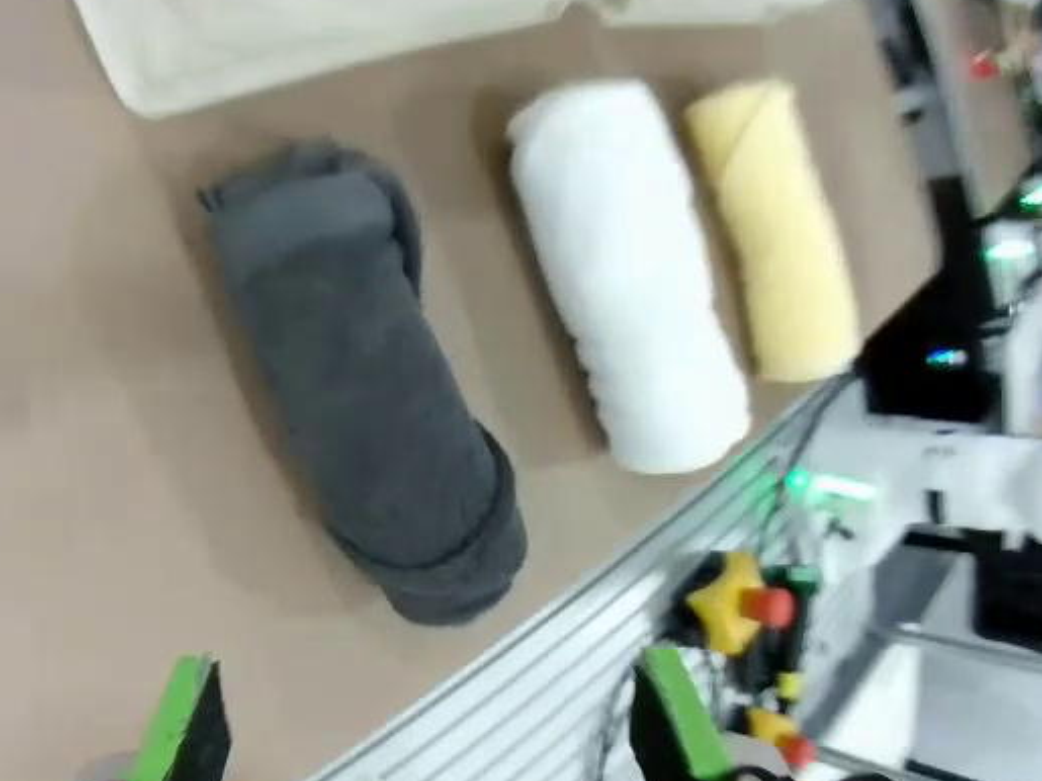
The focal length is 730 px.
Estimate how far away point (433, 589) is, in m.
0.29
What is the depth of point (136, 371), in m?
0.28
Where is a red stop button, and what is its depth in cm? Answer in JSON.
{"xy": [751, 608], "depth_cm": 65.7}
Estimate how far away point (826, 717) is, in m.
0.89
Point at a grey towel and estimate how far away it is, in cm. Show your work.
Location: (369, 446)
Edges: (277, 152), (457, 623)
Size in pixels = √((457 - 277)² + (623 - 152)²) = 504 px
True size ≈ 20.6 cm
Distance from the camera = focal length × true size / size in pixels = 730 × 20.6 / 504 = 29.8 cm
